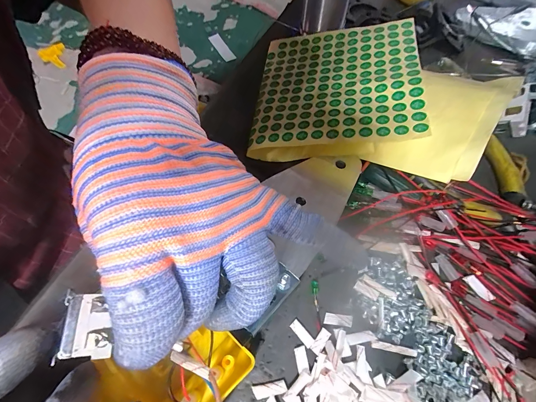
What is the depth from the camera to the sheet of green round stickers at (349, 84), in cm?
24.4
